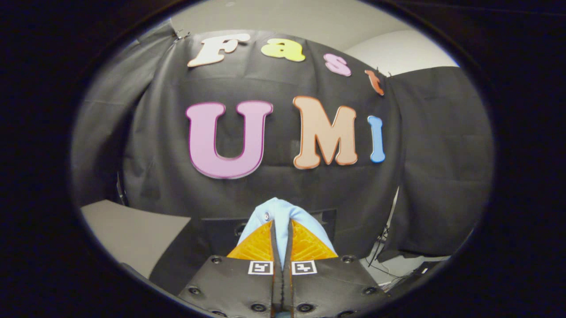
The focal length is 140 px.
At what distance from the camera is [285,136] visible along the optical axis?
48.7cm

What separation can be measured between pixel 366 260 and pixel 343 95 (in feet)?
4.06

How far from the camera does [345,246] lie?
606 millimetres

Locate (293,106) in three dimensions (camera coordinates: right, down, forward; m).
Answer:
(0.026, -0.245, 0.489)

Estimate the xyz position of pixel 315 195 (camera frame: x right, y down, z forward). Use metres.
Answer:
(0.111, 0.135, 0.541)

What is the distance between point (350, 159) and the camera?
572 millimetres

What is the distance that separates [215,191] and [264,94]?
17.07 inches

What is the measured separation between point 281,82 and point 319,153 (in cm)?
35.4

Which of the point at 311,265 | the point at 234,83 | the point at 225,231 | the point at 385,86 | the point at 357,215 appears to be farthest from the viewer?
the point at 385,86

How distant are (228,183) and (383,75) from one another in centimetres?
138.0

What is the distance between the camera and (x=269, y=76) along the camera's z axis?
0.47 metres

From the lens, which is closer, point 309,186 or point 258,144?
point 258,144

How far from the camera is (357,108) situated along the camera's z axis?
593 millimetres

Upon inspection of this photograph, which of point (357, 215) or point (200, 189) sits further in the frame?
point (357, 215)

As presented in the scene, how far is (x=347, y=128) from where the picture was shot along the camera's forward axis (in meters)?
0.56

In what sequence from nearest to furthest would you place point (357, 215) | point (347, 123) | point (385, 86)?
1. point (347, 123)
2. point (357, 215)
3. point (385, 86)

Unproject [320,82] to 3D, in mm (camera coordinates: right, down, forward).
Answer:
(151, -420, 533)

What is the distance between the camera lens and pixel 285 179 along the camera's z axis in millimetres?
504

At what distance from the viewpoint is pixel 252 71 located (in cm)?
44.9

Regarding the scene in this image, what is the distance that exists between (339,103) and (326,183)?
1.338 ft

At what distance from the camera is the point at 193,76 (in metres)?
0.39

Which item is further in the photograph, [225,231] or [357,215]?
[357,215]

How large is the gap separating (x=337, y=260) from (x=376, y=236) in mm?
953
